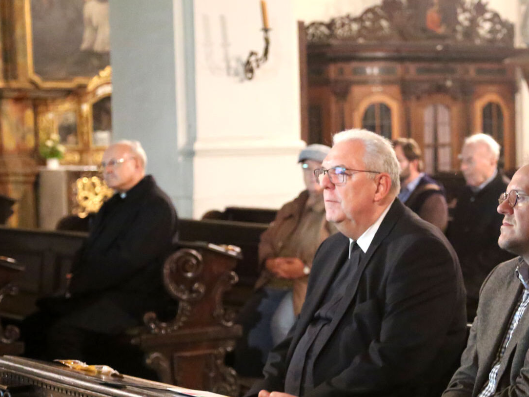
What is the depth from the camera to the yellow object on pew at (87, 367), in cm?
317.8
